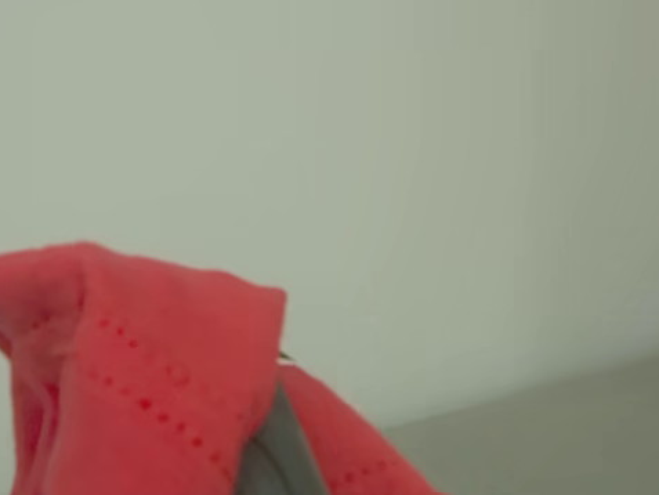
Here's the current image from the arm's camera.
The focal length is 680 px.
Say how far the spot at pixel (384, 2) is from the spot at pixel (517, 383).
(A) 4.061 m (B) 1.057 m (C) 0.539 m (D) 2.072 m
C
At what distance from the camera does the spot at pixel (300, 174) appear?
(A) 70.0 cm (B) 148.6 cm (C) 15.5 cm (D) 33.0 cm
A
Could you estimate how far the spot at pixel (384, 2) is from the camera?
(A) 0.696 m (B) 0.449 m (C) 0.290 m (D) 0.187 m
A
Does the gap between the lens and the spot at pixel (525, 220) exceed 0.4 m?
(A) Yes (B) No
A
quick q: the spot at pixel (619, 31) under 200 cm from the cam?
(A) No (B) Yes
B
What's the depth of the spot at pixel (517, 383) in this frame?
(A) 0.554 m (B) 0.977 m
B
